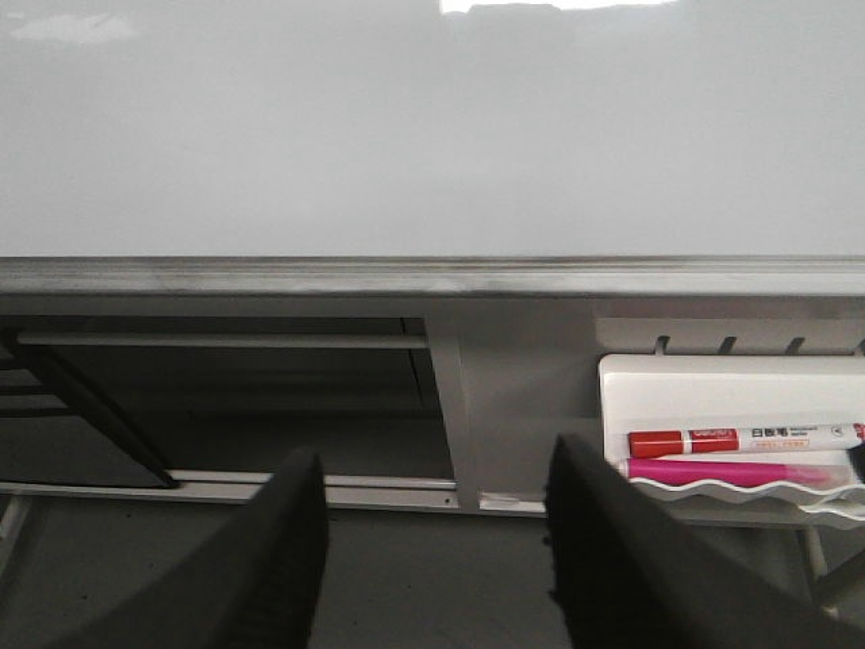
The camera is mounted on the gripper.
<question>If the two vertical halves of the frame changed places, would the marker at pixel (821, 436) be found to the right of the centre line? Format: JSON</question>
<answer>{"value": "no"}</answer>
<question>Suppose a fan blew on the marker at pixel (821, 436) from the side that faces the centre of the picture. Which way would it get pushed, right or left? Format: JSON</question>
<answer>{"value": "right"}</answer>
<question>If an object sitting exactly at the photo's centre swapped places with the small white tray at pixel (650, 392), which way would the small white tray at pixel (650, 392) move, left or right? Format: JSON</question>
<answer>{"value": "left"}</answer>
